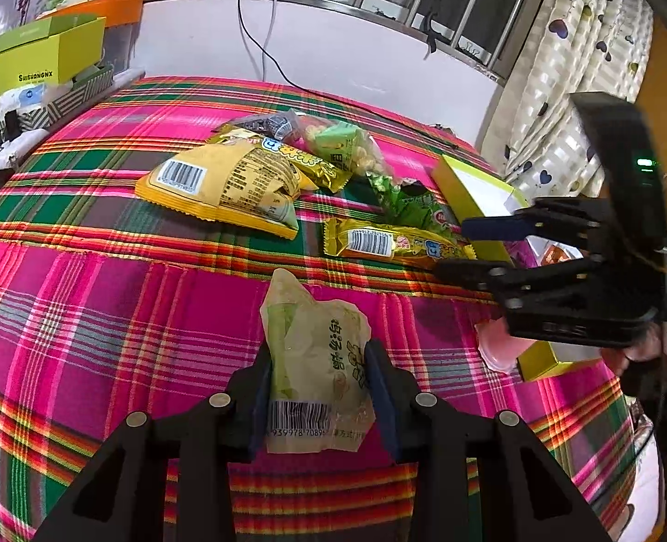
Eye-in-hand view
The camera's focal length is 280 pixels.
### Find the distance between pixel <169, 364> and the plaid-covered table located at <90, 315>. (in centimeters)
5.7 cm.

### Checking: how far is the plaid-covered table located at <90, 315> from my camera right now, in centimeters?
10.9 cm.

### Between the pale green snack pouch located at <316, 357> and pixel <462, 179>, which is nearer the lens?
The pale green snack pouch located at <316, 357>.

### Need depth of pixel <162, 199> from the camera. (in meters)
0.137 m.

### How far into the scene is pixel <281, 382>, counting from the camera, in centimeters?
9.0 cm.

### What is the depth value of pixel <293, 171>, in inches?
7.5 in.

